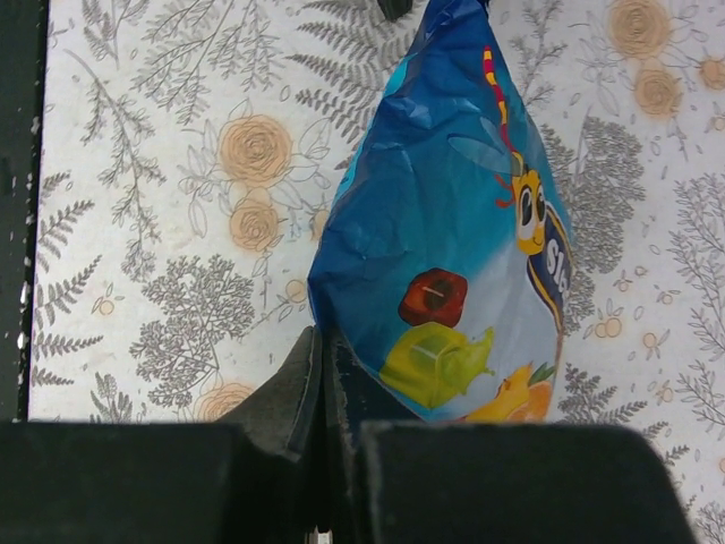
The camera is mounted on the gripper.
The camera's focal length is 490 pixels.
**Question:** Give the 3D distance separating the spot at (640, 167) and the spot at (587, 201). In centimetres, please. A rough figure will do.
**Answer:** 4 centimetres.

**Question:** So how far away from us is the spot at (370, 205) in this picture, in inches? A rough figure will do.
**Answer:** 6 inches.

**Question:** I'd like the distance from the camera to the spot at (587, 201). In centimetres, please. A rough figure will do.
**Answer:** 29 centimetres.

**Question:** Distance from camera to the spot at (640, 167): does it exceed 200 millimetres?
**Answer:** Yes.

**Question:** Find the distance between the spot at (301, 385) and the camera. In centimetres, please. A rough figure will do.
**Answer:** 10 centimetres.

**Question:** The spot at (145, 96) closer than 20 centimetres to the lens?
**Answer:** No.

